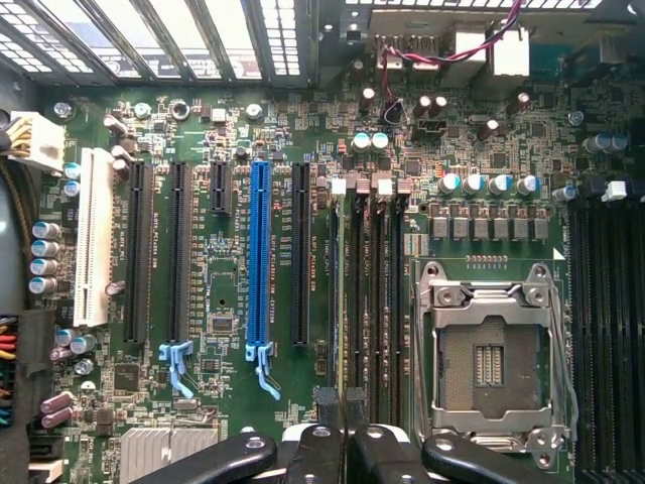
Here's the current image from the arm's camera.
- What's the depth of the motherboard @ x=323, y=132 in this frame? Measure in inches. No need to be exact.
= 8
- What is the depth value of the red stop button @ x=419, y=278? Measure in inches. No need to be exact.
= Red stop button not visible
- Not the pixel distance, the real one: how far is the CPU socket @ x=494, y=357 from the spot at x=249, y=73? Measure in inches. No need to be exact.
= 7
